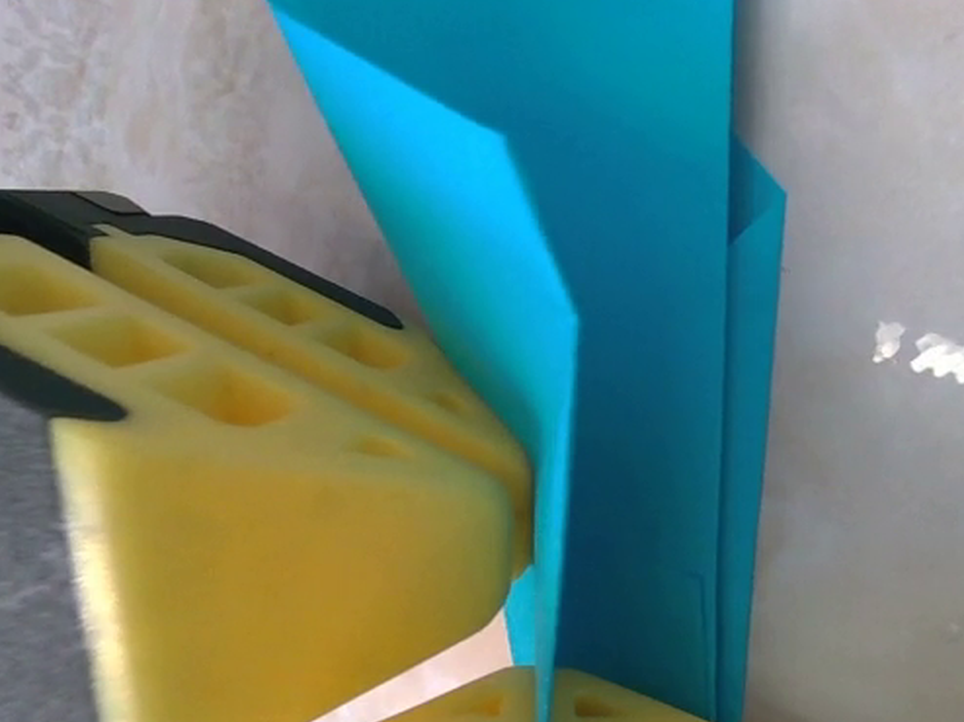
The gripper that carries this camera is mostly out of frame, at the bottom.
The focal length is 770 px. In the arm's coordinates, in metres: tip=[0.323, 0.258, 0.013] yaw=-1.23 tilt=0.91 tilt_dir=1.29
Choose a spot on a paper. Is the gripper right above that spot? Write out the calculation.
Paper: at (646, 330)
Going straight down, the gripper lands at: (544, 706)
Gap right in the image ≈ 0.017 m
Gap up in the image ≈ 0.044 m
Image right, in the arm's axes = (cos(yaw), sin(yaw)) = (cos(-1.23), sin(-1.23)) = (0.334, -0.942)
Image up, in the arm's axes = (-sin(yaw), cos(yaw)) = (0.942, 0.334)
Move = gap right × image right + gap up × image up = 0.017 × (0.334, -0.942) + 0.044 × (0.942, 0.334) = (0.047, -0.001) m
Target = tip + move = (0.323, 0.258) + (0.047, -0.001) = (0.370, 0.257) m
Length of the move = √(0.047² + (-0.001)²) = 0.047 m
Lined up (within 0.02 m)? 0.047 ≥ 0.02, so no
